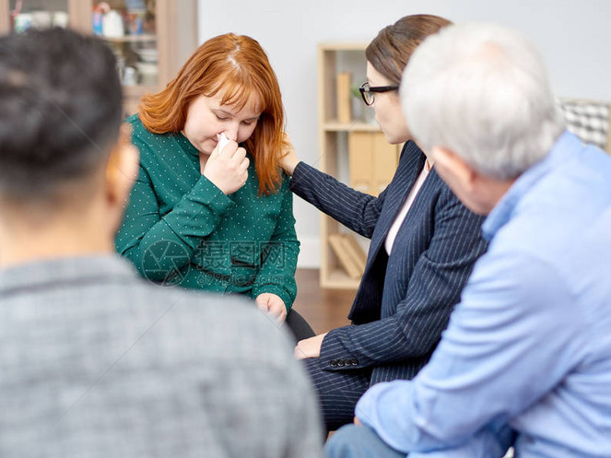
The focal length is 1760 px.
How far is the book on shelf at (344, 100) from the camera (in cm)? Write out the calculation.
Endpoints: (343, 71), (344, 123)
Actual size: about 17.6 cm
Apparent size = sqrt((344 - 343)^2 + (123 - 71)^2) = 52 px
Depth = focal length * actual size / apparent size = 1760 * 17.6 / 52 = 595.7 cm
